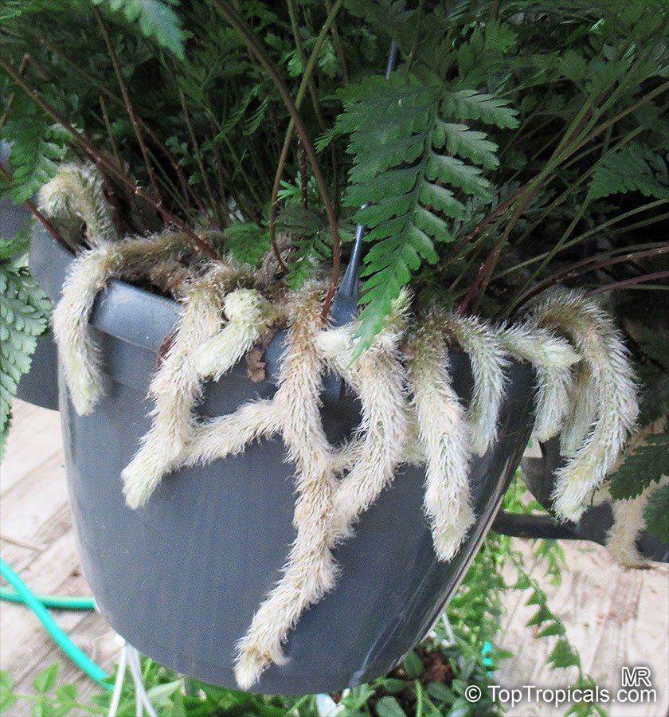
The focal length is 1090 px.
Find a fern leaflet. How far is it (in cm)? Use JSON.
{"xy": [412, 176], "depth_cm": 45.6}
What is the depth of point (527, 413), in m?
0.55
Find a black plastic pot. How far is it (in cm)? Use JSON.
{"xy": [249, 519], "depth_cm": 54.2}
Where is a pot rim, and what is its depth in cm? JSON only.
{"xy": [107, 299], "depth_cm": 52.8}
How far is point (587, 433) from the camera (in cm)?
56.5
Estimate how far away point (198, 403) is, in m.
0.53
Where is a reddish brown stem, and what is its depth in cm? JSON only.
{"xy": [131, 114], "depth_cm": 54.4}
